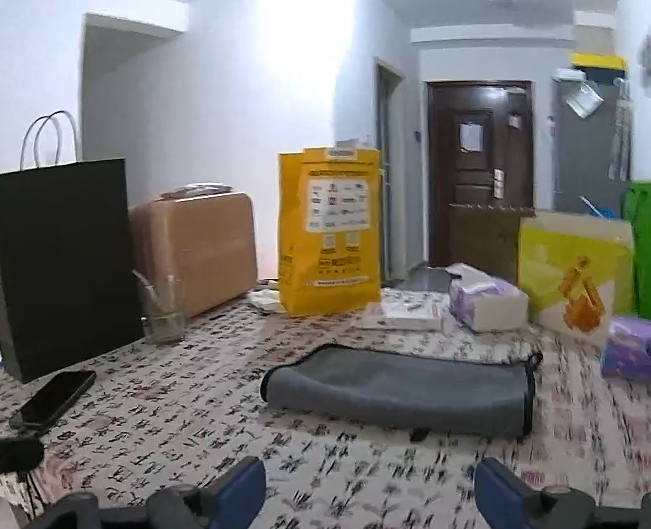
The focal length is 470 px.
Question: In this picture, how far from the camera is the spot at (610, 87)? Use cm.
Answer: I'd say 271.6 centimeters.

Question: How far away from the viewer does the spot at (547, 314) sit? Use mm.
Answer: 738 millimeters, roughly.

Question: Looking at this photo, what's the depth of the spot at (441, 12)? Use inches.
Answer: Looks like 161.2 inches.

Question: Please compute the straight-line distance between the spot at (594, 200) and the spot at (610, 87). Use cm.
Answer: Roughly 84.3 centimeters.

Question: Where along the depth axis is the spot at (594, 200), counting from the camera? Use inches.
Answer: The depth is 114.5 inches.

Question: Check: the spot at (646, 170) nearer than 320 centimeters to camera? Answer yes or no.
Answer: Yes

